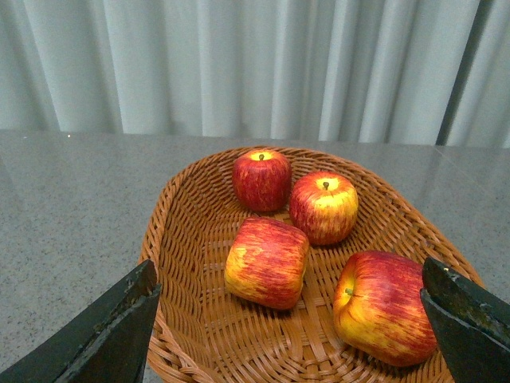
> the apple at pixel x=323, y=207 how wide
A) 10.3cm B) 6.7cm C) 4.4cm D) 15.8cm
B
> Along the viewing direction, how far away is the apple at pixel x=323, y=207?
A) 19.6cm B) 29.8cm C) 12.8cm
B
